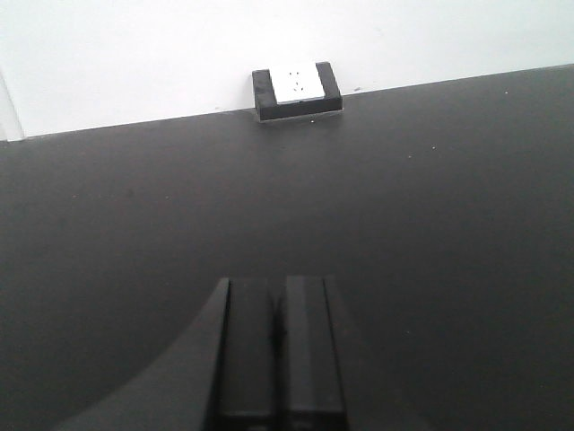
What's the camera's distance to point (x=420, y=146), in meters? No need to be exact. 0.62 m
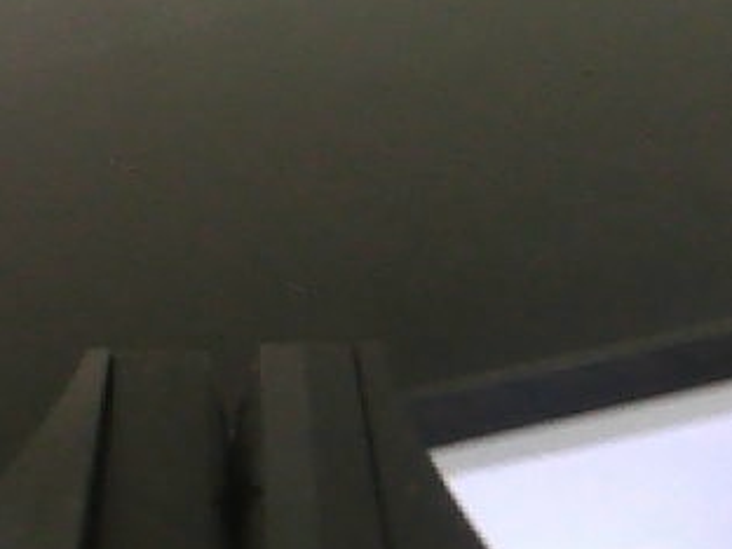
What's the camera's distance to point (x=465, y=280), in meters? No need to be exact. 0.43 m
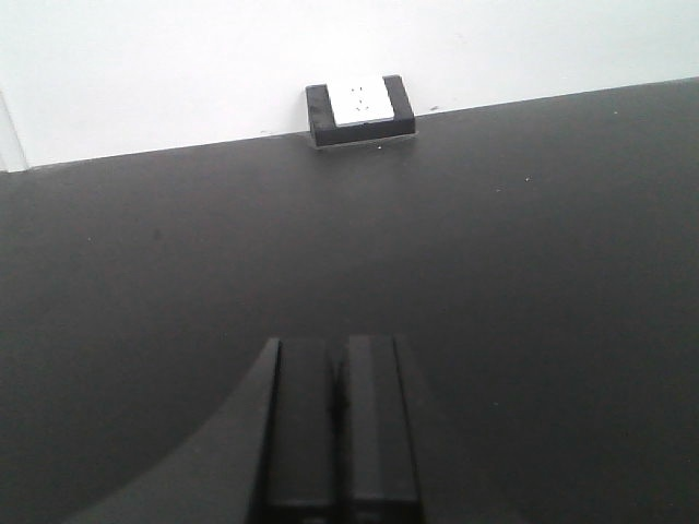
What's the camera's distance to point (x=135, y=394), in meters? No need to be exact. 0.36 m
